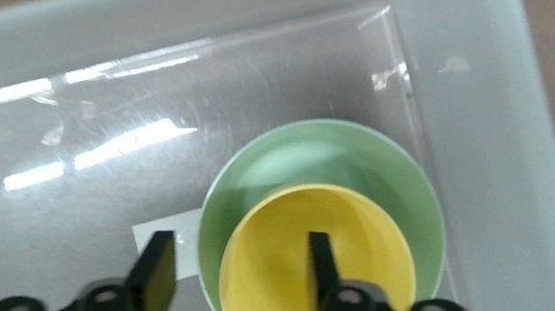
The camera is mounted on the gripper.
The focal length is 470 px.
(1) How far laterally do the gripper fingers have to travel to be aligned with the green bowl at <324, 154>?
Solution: Right 4.1 centimetres.
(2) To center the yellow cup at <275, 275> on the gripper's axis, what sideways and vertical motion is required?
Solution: Right 1.3 centimetres, then down 3.2 centimetres.
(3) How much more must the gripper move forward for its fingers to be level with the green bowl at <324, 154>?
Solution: 10.4 centimetres.
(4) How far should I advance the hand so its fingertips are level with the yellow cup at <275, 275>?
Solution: 6.7 centimetres.
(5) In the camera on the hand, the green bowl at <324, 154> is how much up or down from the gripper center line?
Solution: Up 2.2 centimetres.
